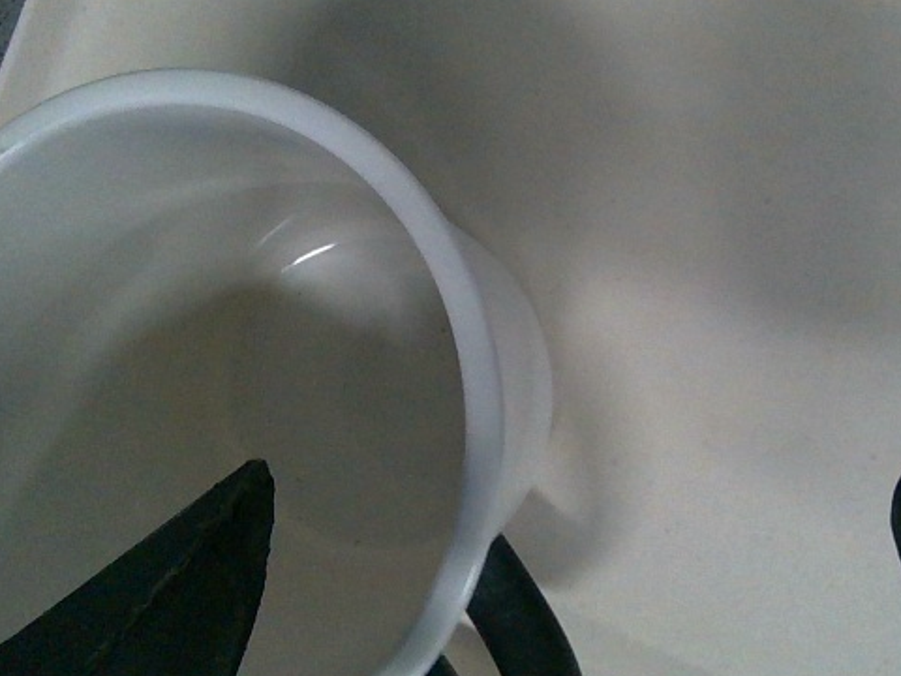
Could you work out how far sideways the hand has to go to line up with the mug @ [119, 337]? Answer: left by 8.1 centimeters
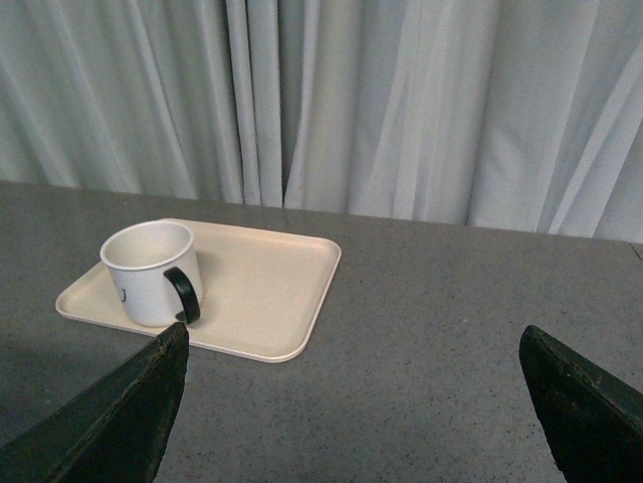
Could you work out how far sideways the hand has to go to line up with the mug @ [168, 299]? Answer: left by 16.8 centimeters
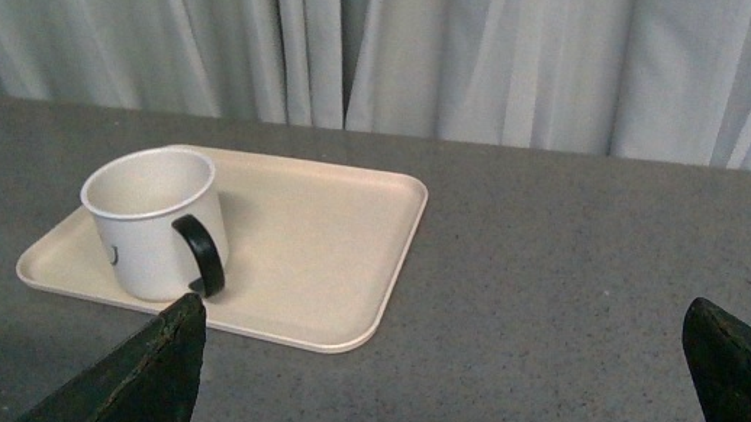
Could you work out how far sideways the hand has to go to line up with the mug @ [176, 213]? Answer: left by 16.1 centimeters
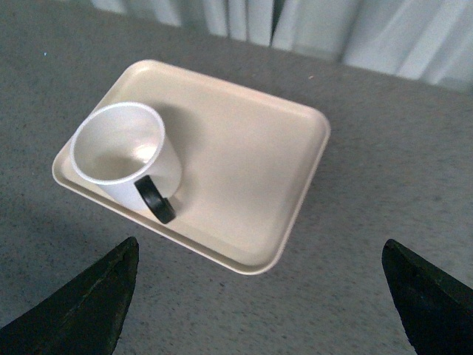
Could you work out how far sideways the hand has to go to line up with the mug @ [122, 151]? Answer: left by 14.8 centimeters
